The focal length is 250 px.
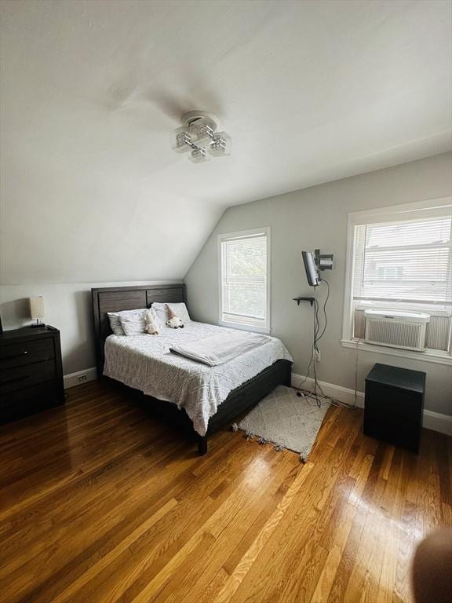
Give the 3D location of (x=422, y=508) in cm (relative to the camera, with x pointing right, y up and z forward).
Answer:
(124, -130, 157)

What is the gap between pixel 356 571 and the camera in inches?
48.6

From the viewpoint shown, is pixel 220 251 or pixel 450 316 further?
pixel 220 251

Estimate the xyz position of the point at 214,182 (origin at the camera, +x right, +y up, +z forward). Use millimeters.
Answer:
(-123, 1282, 2682)

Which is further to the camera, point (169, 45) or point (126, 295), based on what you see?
point (126, 295)

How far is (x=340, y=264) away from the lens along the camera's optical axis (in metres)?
2.72

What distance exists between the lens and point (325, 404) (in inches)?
108

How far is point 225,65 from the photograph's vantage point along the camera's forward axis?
3.97 feet

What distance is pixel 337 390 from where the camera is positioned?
9.31ft

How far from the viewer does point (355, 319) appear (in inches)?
107

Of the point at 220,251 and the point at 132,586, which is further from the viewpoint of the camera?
the point at 220,251

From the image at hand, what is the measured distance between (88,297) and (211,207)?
211 centimetres

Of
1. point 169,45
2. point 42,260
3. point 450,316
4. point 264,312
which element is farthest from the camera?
point 264,312

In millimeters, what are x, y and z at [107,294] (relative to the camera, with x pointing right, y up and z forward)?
(-1656, 94, 3488)

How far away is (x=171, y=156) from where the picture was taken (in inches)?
80.7

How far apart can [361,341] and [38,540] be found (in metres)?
2.94

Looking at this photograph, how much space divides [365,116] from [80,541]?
3089 mm

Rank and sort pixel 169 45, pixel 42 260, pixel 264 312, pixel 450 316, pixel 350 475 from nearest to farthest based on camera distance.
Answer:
pixel 169 45, pixel 350 475, pixel 450 316, pixel 42 260, pixel 264 312

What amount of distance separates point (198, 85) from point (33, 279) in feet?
9.12

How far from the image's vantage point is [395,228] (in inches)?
96.0

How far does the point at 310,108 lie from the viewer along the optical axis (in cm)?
154

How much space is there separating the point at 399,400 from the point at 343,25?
241 centimetres

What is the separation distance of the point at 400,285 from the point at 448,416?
1.24 metres
